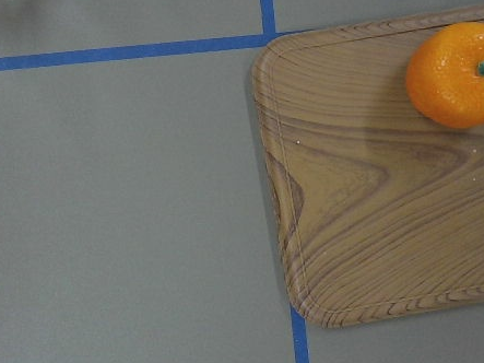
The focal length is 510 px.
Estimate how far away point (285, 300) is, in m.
0.381
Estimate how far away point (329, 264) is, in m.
0.379
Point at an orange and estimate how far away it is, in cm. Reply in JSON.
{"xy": [465, 71], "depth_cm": 34.5}
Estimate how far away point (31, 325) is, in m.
0.385
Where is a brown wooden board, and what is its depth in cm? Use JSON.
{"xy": [408, 215], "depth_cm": 38.4}
